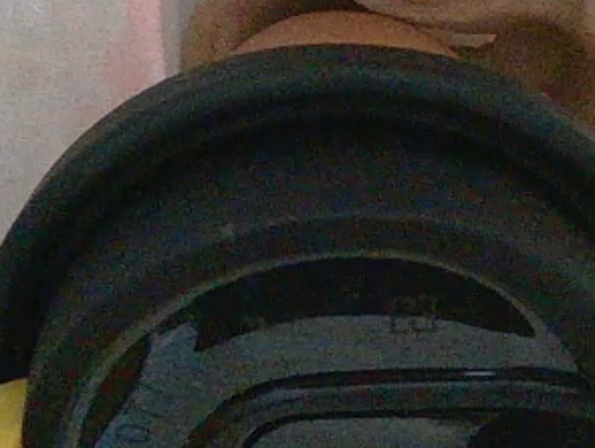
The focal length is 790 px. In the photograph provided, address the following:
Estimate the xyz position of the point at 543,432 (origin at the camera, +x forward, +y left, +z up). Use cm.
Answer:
(7.6, -2.3, -2.0)

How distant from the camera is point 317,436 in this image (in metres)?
0.077

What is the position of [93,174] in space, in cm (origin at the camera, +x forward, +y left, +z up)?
(7.9, 2.0, 0.5)

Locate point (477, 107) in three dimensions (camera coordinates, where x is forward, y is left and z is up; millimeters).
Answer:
(74, -17, 11)

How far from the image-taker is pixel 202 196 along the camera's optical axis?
7.3 cm

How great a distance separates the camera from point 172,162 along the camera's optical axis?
79 mm

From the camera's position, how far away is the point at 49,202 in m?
0.081

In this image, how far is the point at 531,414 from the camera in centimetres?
7.5

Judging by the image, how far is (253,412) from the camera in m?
0.075

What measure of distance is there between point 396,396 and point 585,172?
0.029 meters

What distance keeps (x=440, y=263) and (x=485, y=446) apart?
21 millimetres

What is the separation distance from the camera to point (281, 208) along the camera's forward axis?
6.8 cm

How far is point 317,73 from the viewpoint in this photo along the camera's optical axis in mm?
74

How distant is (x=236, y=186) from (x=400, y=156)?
0.015 metres

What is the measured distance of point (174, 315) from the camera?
7.1 centimetres
